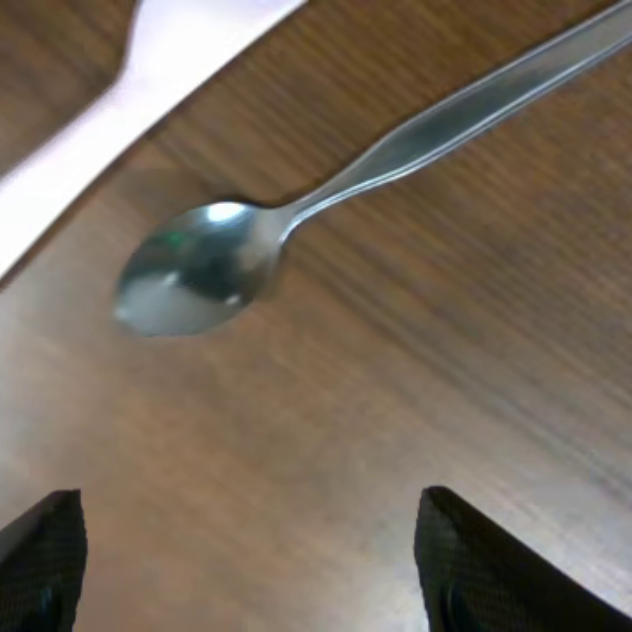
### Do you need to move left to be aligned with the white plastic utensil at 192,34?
Yes

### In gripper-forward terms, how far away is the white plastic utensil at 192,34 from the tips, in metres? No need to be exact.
Ignoring sideways offset, the white plastic utensil at 192,34 is ahead of the fingertips along the gripper's axis by 0.06 m.

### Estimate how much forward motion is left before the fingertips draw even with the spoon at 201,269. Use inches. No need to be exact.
Measured along the approach axis, the fingertips are short of the spoon at 201,269 by 2 in.

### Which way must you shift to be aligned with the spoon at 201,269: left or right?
The lateral correction needed for the spoon at 201,269 is to the left.

